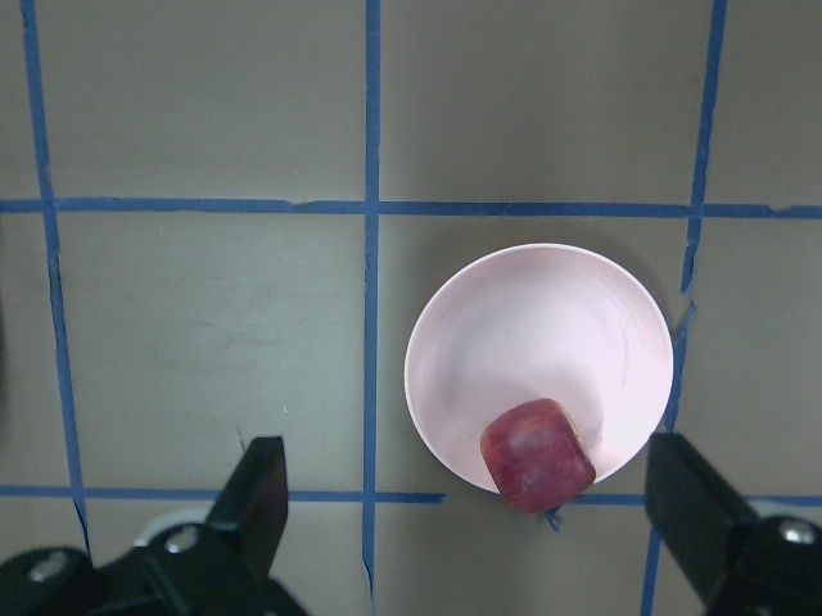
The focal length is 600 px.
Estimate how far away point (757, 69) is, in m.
0.425
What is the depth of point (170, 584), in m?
0.088
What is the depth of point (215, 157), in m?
0.437
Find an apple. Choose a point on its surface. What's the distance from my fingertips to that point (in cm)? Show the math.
Where the fingertips would meet: at (464, 451), depth: about 15.9 cm
Apple: at (534, 456), depth: about 41.3 cm
Ahead = object depth - fingertip depth = 41.3 - 15.9 = 25.4 cm
Right of the fingertips: about 6.6 cm
Down from the fingertips: about 6.5 cm
Total distance = sqrt(ahead^2 + right^2 + down^2) = sqrt(25.4^2 + 6.6^2 + 6.5^2) = 27.0 cm
